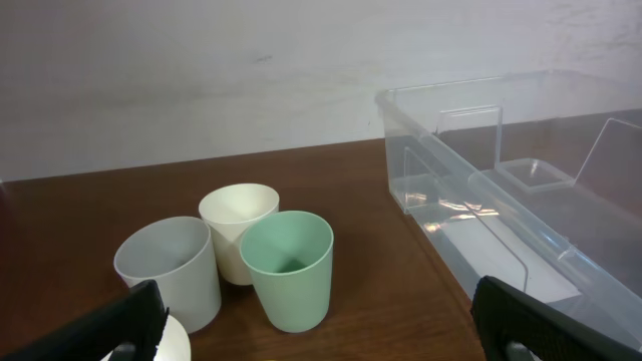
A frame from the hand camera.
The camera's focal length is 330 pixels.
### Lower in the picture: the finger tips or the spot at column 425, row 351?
the spot at column 425, row 351

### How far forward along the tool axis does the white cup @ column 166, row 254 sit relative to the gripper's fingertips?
172 millimetres

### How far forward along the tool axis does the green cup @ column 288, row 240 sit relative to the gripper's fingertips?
179 millimetres

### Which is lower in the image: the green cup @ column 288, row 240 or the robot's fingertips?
the robot's fingertips

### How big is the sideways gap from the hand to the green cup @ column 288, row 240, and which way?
30 millimetres left

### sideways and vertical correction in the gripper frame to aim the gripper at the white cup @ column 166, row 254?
146 millimetres left, then 123 millimetres down

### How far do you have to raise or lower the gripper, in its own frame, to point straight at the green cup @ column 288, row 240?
111 millimetres down

